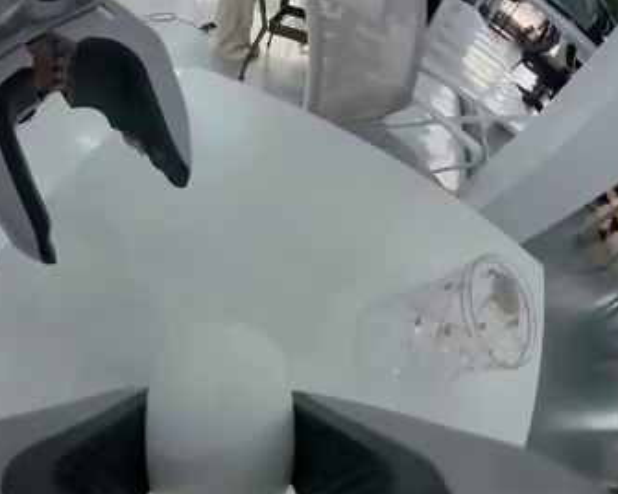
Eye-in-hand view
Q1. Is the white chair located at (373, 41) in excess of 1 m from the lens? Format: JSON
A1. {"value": false}

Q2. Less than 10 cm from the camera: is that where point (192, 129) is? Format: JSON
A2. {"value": false}

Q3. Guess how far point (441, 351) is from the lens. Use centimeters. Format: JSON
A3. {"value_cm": 22.1}

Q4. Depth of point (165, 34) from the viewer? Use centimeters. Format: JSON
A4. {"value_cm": 147.5}

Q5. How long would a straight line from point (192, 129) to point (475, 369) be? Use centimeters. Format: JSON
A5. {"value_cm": 36.3}

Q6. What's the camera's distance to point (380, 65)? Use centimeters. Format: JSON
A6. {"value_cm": 64.8}

